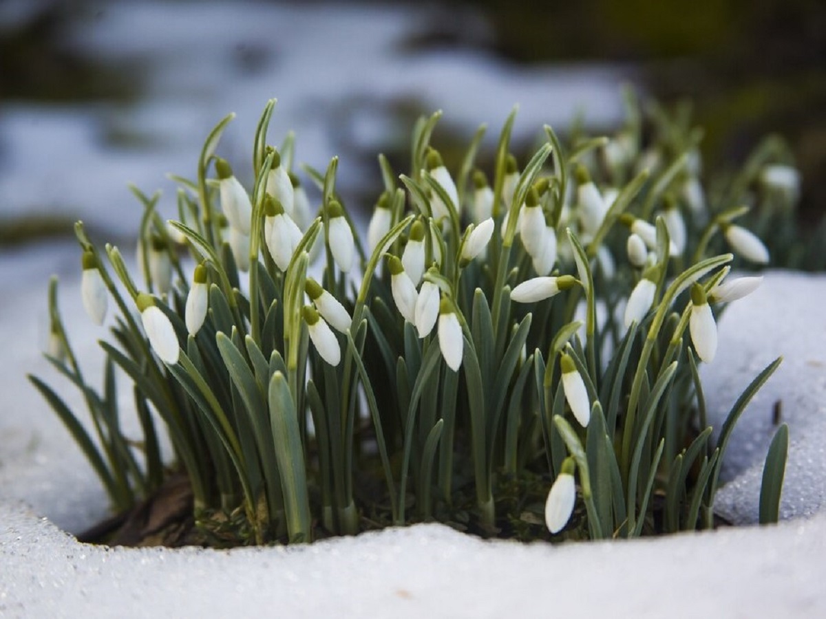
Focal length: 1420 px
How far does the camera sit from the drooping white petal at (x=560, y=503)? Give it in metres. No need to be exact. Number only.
0.41
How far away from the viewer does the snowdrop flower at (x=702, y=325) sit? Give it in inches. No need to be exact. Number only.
17
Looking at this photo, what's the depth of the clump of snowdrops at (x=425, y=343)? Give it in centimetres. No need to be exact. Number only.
45
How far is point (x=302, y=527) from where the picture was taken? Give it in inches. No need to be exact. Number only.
18
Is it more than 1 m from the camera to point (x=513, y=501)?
nope
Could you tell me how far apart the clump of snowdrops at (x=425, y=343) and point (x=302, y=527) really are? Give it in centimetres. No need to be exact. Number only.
7
